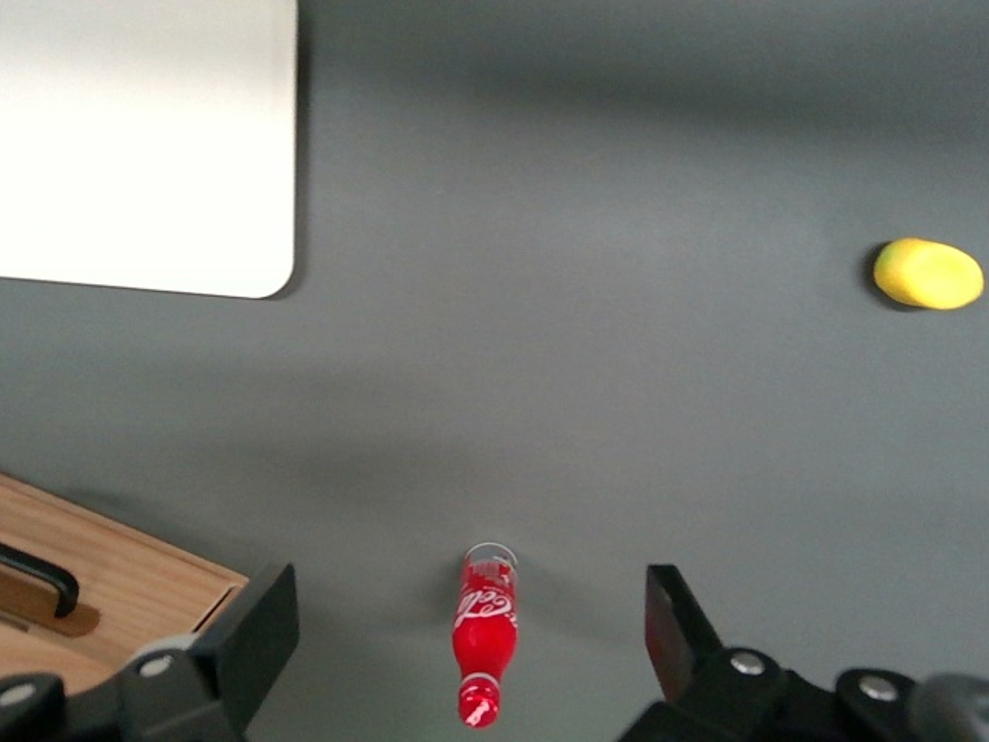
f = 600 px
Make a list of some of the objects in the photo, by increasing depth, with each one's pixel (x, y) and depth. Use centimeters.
red coca-cola bottle: [486, 622], 46.0 cm
yellow lemon: [910, 271], 47.8 cm
white rectangular board: [146, 144], 50.3 cm
wooden drawer box: [138, 589], 50.5 cm

